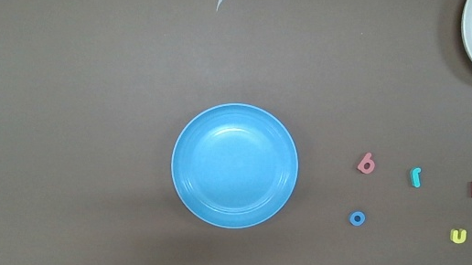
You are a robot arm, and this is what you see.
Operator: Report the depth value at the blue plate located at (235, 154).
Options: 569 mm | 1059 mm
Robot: 569 mm
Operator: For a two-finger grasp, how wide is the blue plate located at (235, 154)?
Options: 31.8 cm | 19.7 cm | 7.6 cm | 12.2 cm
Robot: 19.7 cm
